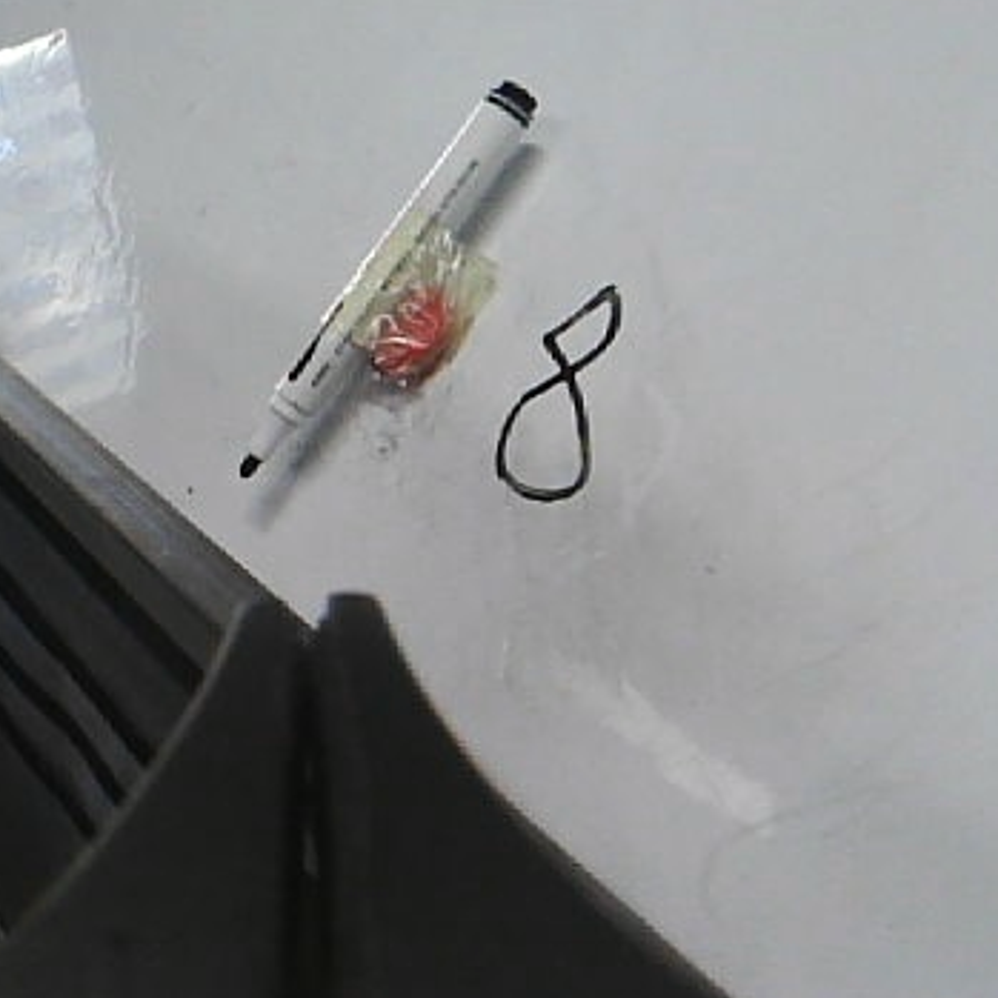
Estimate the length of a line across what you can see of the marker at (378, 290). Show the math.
Real span ≈ 14.6 cm
Edges: (242, 476), (524, 91)
Span in pixels = √((524 − 242)² + (476 − 91)²) = 477 px
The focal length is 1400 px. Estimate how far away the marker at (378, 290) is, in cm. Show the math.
Distance from the camera = focal length × real span ÷ span in pixels = 1400 × 14.6 ÷ 477 = 42.9 cm
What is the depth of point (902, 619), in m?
0.279
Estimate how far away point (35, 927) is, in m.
0.069
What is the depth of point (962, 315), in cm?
30.1
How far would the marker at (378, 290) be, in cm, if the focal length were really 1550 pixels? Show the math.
Distance from the camera = focal length × real span ÷ span in pixels = 1550 × 14.6 ÷ 477 = 47.4 cm
